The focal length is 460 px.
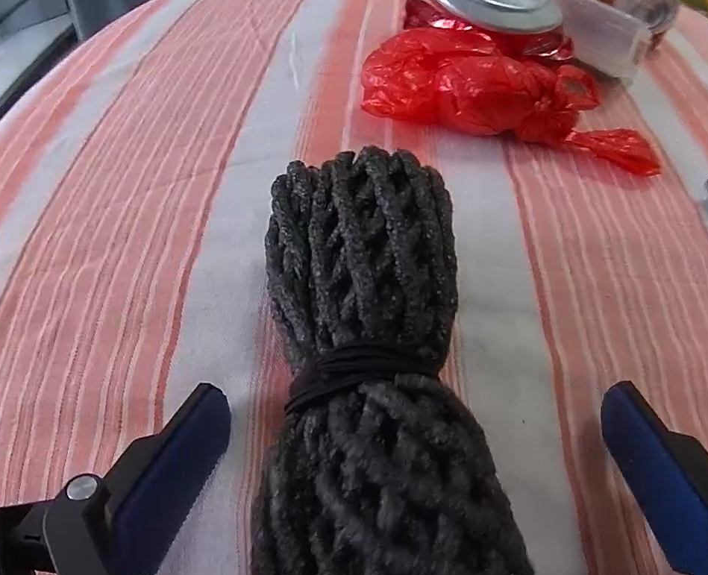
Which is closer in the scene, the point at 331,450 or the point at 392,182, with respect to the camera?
the point at 331,450

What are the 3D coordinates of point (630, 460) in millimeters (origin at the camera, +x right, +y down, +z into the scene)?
(61, 41, 85)

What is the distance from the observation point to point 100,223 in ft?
0.52

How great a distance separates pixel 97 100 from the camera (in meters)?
0.21

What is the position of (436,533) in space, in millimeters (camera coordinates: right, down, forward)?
(11, 38, 63)

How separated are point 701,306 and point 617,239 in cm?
4.0

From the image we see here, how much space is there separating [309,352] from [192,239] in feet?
0.27

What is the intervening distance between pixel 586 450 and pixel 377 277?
7.3 centimetres

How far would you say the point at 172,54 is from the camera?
22.7cm

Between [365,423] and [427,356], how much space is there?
22 mm

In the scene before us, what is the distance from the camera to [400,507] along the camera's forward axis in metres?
0.07

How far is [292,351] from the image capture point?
9.4 cm

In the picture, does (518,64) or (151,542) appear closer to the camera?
(151,542)

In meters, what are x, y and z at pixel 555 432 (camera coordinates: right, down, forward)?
(0.052, 0.039, 0.108)

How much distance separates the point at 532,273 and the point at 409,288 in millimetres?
66

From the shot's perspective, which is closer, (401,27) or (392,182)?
(392,182)

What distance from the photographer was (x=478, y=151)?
0.17m

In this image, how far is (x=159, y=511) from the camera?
0.08 meters

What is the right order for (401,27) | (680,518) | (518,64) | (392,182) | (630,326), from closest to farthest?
(680,518) < (392,182) < (630,326) < (518,64) < (401,27)

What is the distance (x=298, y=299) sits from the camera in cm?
9.6

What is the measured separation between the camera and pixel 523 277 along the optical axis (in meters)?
0.14

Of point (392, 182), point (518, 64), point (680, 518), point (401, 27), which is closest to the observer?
point (680, 518)

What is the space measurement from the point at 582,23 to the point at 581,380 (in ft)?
0.56
